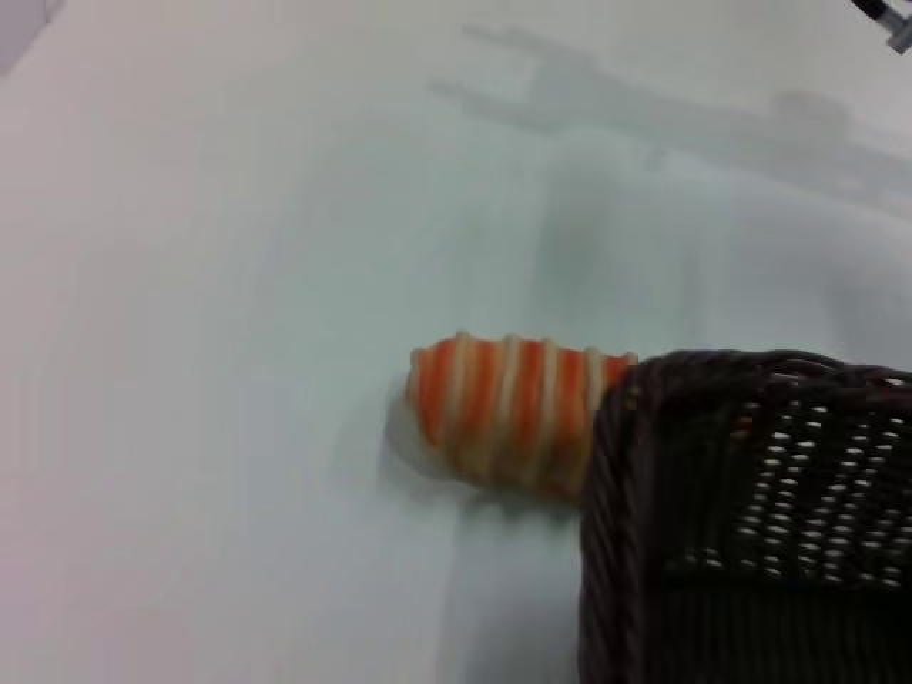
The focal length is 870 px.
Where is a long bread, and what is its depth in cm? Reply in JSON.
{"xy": [506, 411], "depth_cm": 34.9}
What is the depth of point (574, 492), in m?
0.365
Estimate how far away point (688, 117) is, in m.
0.541
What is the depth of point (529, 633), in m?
0.339
